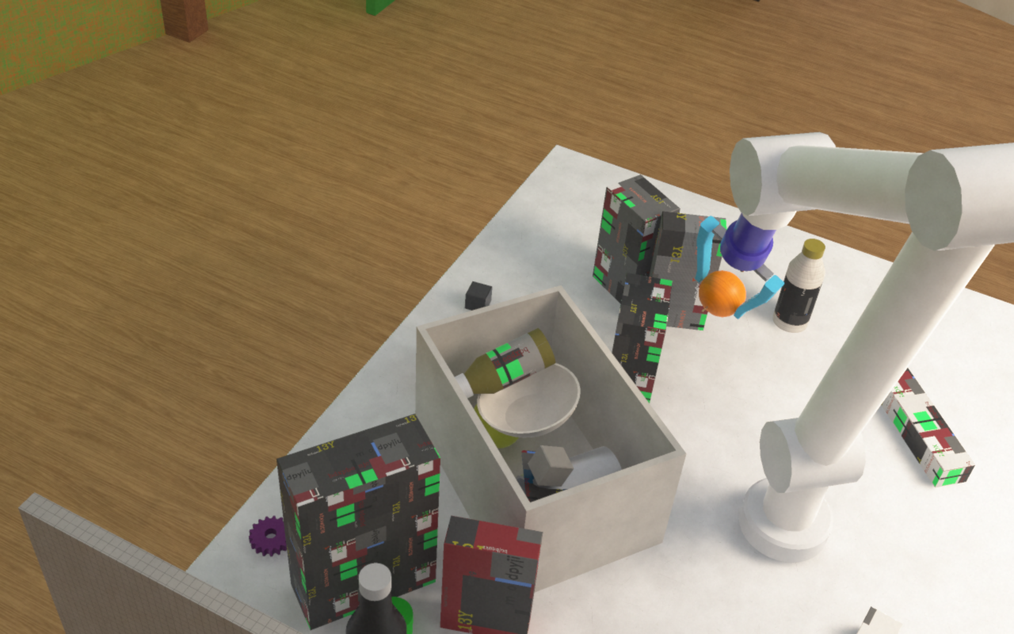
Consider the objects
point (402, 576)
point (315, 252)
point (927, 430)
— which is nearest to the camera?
point (402, 576)

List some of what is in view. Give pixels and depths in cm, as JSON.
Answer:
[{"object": "block", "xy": [550, 466], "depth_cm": 128.6}, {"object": "bottle", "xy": [801, 288], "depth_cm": 162.0}]

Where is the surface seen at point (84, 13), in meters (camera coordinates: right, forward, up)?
(-1.224, 3.321, 0.878)

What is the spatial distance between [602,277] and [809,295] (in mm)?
301

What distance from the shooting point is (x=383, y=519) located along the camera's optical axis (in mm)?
1201

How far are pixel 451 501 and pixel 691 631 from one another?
0.33 m

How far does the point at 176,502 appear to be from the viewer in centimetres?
229.5

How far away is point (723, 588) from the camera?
1354mm

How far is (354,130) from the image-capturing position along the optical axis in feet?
10.69

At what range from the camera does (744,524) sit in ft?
4.59

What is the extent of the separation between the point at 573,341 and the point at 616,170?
0.57 metres

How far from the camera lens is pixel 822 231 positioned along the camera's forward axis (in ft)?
10.04

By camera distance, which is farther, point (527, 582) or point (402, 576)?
point (402, 576)

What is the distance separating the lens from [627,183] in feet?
5.35

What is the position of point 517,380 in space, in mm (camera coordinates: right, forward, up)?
(13, 1388, -76)

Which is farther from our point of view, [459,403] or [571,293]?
[571,293]

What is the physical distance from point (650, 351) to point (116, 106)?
2315 millimetres

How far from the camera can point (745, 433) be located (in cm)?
153.2
